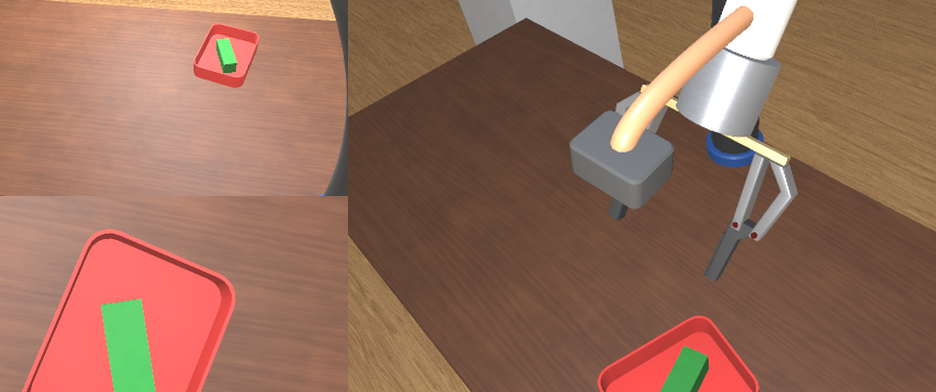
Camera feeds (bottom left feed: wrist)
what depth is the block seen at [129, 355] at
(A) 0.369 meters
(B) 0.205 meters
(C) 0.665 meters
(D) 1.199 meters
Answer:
A
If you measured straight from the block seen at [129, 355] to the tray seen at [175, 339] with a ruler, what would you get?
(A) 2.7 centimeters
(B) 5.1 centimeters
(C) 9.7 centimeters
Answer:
B
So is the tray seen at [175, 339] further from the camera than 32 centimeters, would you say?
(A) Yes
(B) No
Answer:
A
